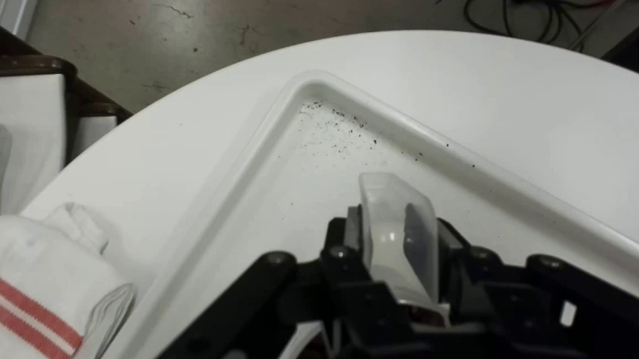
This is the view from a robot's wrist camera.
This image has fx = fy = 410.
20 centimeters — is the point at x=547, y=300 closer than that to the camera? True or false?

True

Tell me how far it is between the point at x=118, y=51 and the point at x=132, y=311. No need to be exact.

Around 118 centimeters

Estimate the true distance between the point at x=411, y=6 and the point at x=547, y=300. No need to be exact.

Around 134 centimeters

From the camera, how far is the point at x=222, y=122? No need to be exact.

Around 39 centimeters

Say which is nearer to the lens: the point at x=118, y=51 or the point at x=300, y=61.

The point at x=300, y=61

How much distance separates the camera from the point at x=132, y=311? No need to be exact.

Around 35 centimeters

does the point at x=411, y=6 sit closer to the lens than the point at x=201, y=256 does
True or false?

False

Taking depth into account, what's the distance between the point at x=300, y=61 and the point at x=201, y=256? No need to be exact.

Around 21 centimeters

